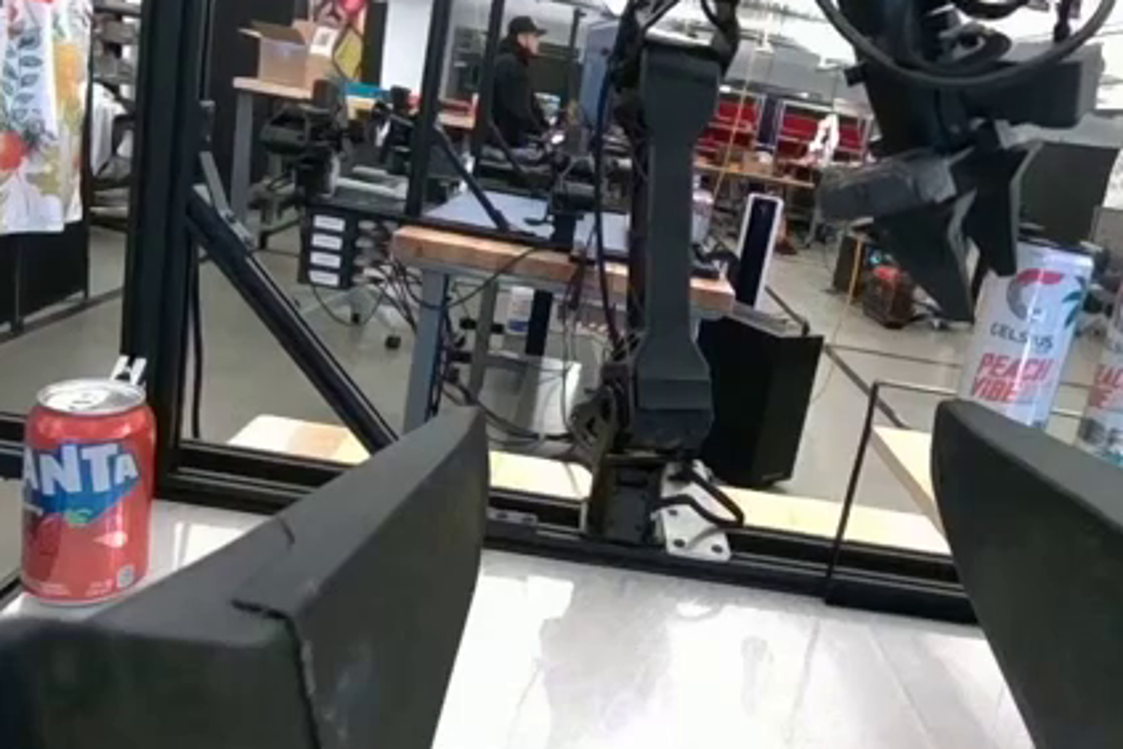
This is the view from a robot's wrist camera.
- the red can longest visible dimension: 12.4 centimeters.
- the red can depth from viewpoint: 47.2 centimeters.
